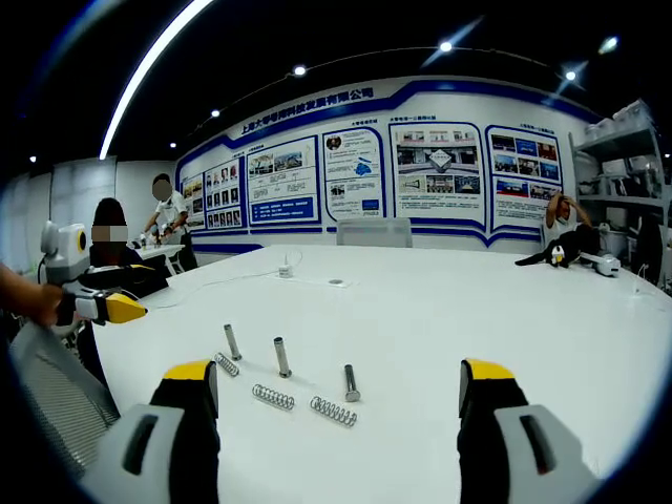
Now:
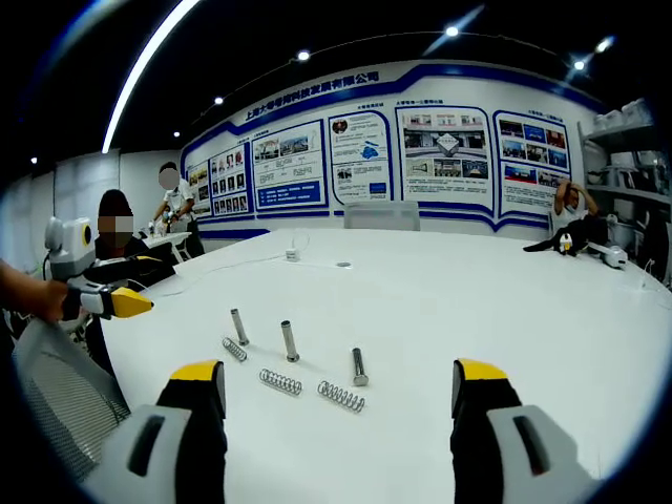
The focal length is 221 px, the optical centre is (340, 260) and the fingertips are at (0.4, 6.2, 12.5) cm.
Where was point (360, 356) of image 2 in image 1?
[352, 373]
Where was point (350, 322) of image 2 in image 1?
[341, 339]
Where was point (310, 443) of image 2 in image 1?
[303, 457]
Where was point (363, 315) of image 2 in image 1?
[355, 332]
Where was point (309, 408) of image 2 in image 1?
[301, 423]
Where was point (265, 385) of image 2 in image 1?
[257, 400]
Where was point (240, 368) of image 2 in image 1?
[233, 383]
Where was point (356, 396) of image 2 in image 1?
[348, 411]
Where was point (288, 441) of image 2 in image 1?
[281, 455]
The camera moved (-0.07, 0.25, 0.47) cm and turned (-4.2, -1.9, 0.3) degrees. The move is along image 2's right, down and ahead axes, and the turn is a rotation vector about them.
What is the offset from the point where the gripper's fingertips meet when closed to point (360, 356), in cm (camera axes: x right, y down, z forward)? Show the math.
Match in image 1: (352, 373)
Lens distortion: small
With the camera's turn undone = (352, 373) rotated by (4.2, 1.9, -0.3) degrees = (359, 353)
Parallax in y = 353 - 356 = -3 px, too small to triangulate
Depth by eye ≈ 25.1 cm
Right of the camera ≈ 2.5 cm
Down from the camera ≈ 11.8 cm
From the fingertips = (right, down, depth) - fingertips = (2.5, 11.8, 25.1) - (0.4, 6.2, 12.5) = (2.1, 5.6, 12.6) cm
Would the fingertips close on that exact spot? no
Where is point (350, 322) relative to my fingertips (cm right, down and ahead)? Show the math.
Match in image 1: (341, 339)
Lens distortion: small
With the camera's turn undone = (341, 339) rotated by (4.2, 1.9, -0.3) degrees = (349, 321)
Parallax in x = 349 - 350 = -1 px, too small to triangulate
Depth by eye ≈ 34.9 cm
Right of the camera ≈ 1.6 cm
Down from the camera ≈ 10.2 cm
From the fingertips = (right, down, depth) - fingertips = (1.6, 10.2, 34.9) - (0.4, 6.2, 12.5) = (1.2, 4.0, 22.4) cm
Would the fingertips close on that exact spot? no
